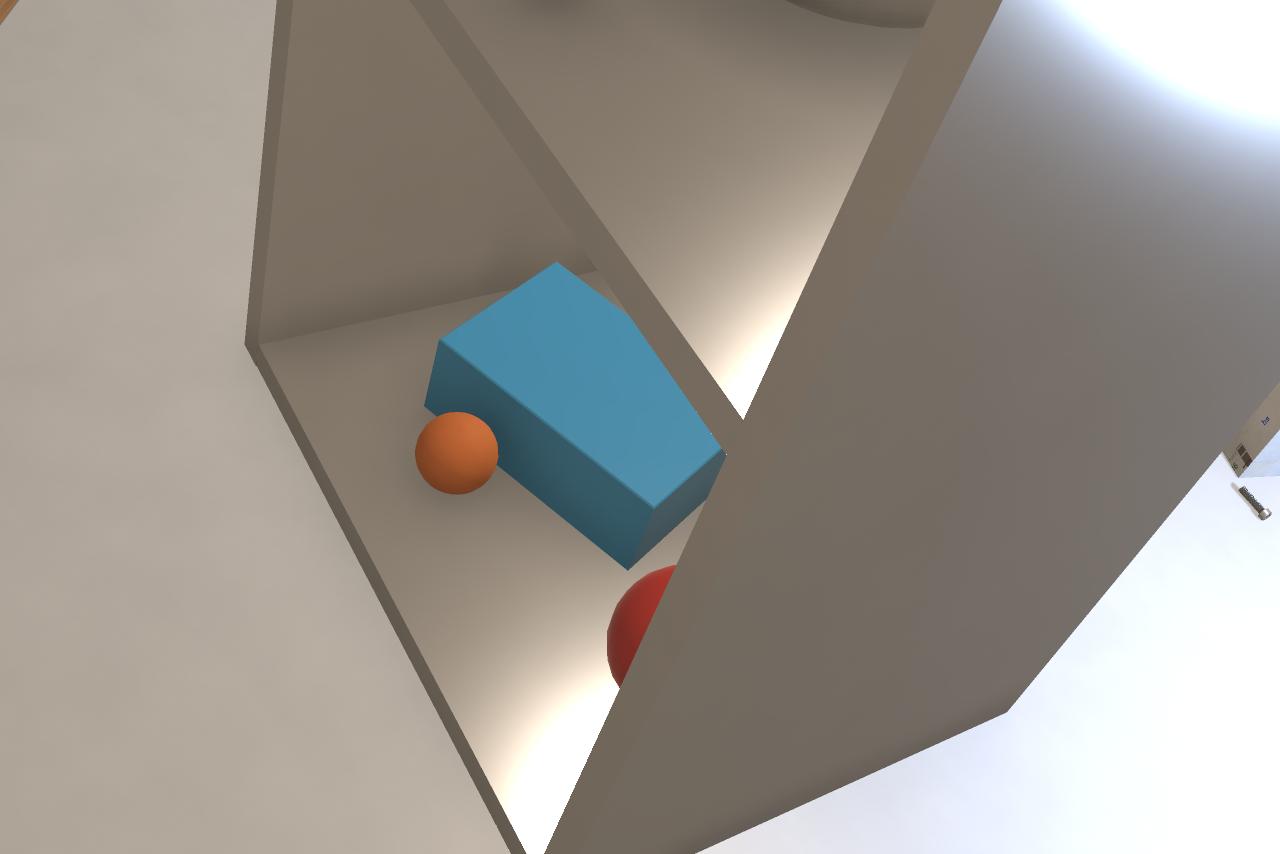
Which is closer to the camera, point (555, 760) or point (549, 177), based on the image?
point (549, 177)

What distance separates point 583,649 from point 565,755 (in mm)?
61

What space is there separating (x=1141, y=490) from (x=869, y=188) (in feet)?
1.049

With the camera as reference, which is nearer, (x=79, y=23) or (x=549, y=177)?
(x=549, y=177)

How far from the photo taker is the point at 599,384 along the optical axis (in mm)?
815

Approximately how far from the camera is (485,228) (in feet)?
2.853

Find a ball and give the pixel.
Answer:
[456,453]

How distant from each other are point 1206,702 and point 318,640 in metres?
0.492

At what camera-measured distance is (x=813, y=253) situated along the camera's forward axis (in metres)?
0.523

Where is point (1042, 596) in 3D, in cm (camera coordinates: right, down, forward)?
(18.2, 7.7, 70.1)

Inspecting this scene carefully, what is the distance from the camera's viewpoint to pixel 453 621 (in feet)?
2.502

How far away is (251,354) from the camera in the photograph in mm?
860

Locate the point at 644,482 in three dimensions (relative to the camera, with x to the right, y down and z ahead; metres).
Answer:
(0.002, 0.028, 0.779)

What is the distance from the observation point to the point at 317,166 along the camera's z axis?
0.768 meters

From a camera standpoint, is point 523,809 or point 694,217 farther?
point 523,809

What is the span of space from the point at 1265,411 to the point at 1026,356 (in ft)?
1.840

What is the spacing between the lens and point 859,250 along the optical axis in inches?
15.71

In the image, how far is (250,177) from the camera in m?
0.956
